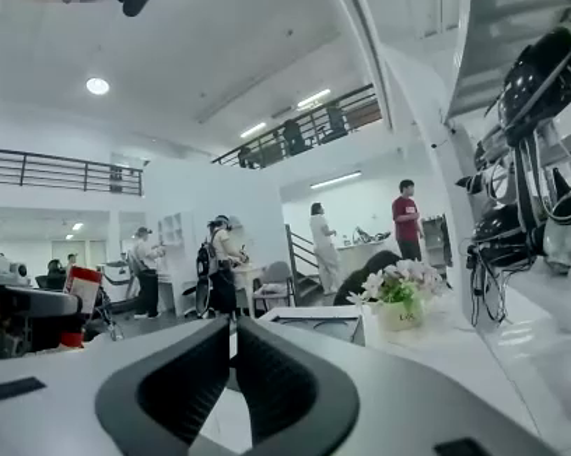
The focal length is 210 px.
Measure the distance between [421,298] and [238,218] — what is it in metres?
2.860

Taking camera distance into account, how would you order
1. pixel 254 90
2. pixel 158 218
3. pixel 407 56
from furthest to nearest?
pixel 254 90, pixel 158 218, pixel 407 56

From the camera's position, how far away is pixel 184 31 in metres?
3.017

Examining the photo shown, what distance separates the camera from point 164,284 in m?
3.435

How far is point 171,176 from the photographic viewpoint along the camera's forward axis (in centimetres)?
397.1

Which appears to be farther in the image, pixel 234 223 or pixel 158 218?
pixel 158 218

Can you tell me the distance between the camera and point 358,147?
412.2cm

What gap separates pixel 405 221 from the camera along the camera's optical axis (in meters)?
3.314

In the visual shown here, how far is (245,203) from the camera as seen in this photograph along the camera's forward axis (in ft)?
10.226

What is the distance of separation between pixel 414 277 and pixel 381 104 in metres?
3.050

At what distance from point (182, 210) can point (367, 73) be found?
5.923 m

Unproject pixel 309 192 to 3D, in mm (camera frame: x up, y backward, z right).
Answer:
(889, -5370, 627)

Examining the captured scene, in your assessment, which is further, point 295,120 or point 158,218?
point 295,120

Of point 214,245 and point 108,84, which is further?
point 108,84

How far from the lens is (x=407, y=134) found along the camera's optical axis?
3401 mm

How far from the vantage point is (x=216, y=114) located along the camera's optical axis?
5.931 meters

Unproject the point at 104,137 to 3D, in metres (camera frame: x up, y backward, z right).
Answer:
(2.491, -4.139, -4.818)

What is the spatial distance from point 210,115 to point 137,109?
2.244 metres

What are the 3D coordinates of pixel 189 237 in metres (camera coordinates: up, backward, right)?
(-0.177, -3.537, -1.703)

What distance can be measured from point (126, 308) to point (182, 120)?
5.622 m

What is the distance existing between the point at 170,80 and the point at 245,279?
202.75 inches

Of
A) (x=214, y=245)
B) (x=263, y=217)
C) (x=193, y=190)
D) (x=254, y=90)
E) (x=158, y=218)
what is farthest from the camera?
(x=254, y=90)

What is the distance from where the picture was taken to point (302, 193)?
5.429 metres
